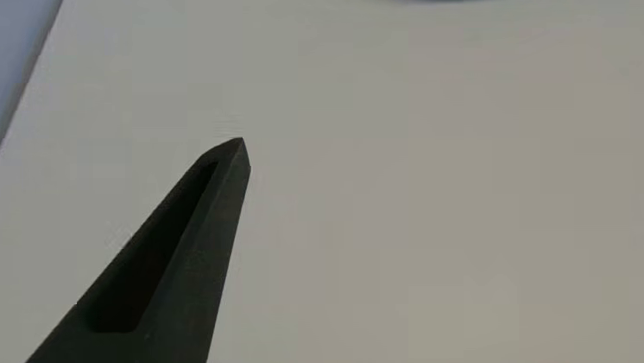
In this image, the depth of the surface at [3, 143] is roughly 0.375m.
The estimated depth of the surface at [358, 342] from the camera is 0.247m.
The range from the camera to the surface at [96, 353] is 0.075m.
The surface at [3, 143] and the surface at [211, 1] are 0.154m apart.
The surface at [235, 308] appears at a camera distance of 0.274m.
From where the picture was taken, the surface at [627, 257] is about 0.226m away.
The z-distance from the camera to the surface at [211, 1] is 0.380m.
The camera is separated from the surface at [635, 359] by 0.207m.
